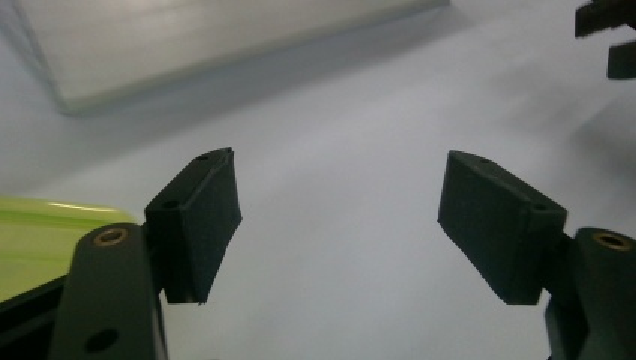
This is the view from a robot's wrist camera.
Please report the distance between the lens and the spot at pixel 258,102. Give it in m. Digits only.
0.253

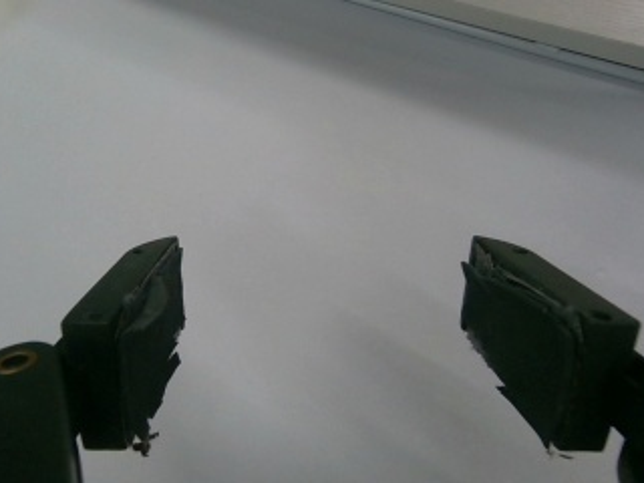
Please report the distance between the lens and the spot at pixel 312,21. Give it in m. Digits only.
0.235

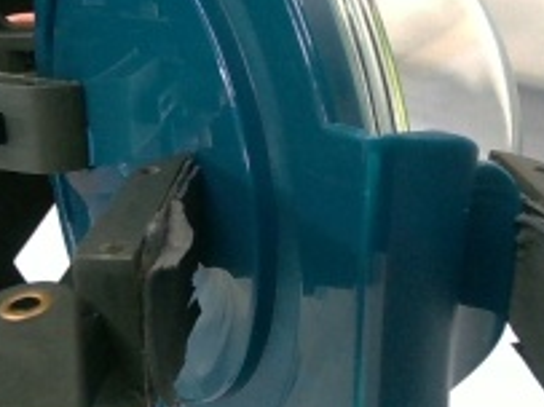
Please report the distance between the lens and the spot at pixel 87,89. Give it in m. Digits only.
0.154

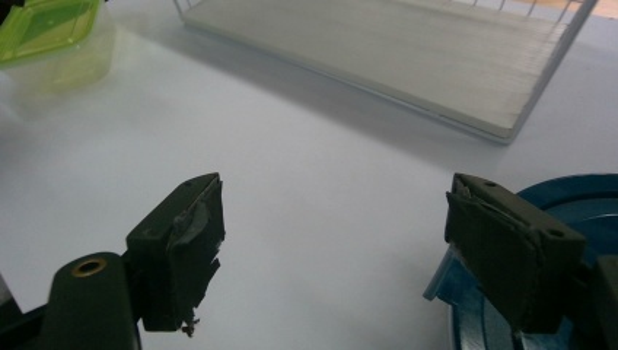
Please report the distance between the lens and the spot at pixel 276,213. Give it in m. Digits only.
0.229

